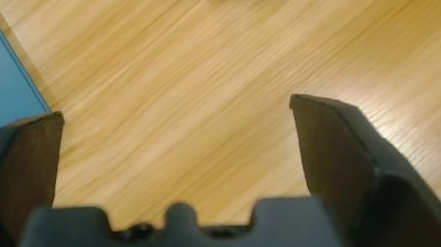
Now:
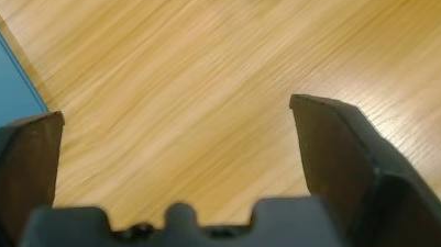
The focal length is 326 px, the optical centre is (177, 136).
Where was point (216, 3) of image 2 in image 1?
[216, 11]
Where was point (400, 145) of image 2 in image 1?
[399, 147]
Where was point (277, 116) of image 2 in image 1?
[277, 120]
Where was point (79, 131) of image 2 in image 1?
[83, 134]
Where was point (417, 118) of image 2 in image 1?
[413, 122]
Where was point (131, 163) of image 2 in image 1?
[133, 165]
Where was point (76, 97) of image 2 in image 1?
[80, 101]
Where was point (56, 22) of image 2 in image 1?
[61, 28]
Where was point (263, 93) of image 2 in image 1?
[262, 98]
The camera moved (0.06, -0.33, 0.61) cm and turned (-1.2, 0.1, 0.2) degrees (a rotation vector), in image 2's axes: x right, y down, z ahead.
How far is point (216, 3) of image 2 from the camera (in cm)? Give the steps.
Same point in image 1: (216, 11)
Lens distortion: small
With the camera's turn undone = (216, 11) rotated by (1.2, -0.1, -0.2) degrees = (215, 3)
Parallax in x = 215 - 216 = -1 px, too small to triangulate
Estimated depth ≈ 31.2 cm
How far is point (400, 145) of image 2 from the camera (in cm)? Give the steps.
Same point in image 1: (399, 147)
Lens distortion: small
With the camera's turn undone = (399, 147) rotated by (1.2, -0.1, -0.2) degrees = (398, 139)
Parallax in y = 139 - 145 = -6 px, too small to triangulate
Estimated depth ≈ 27.3 cm
